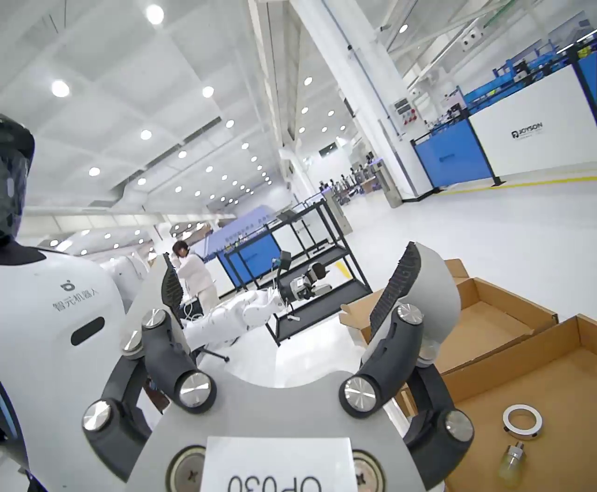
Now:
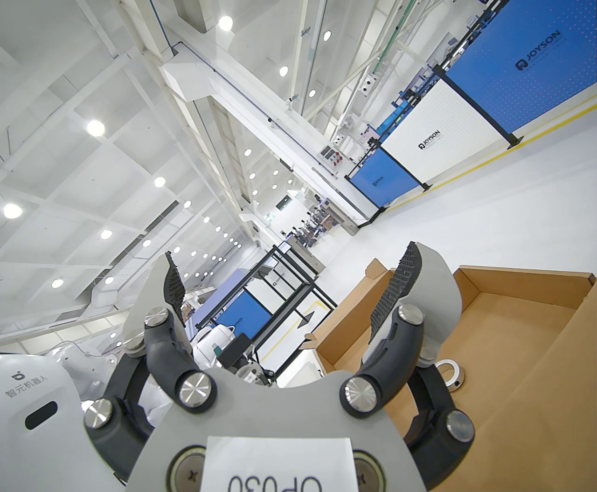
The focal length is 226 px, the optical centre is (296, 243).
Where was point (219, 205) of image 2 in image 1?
[261, 133]
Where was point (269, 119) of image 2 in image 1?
[349, 46]
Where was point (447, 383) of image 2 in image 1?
[524, 431]
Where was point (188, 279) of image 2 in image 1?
[213, 201]
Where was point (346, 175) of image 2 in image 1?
[413, 139]
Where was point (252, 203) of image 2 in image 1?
[296, 141]
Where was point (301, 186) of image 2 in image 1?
[352, 137]
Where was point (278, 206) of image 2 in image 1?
[321, 151]
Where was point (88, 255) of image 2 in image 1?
[127, 150]
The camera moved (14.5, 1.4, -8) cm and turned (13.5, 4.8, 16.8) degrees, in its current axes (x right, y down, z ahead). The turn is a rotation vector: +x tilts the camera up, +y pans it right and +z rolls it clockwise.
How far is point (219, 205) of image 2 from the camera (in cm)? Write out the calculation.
Match in image 1: (261, 133)
Lens distortion: small
Corrected for the turn = (261, 133) rotated by (-13.5, -4.8, -16.8) degrees = (223, 207)
Parallax in x = 223 - 219 = 4 px, too small to triangulate
Estimated depth ≈ 639.8 cm
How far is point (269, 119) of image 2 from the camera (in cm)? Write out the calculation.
Match in image 1: (349, 46)
Lens distortion: too large to triangulate
Estimated depth ≈ 312.8 cm
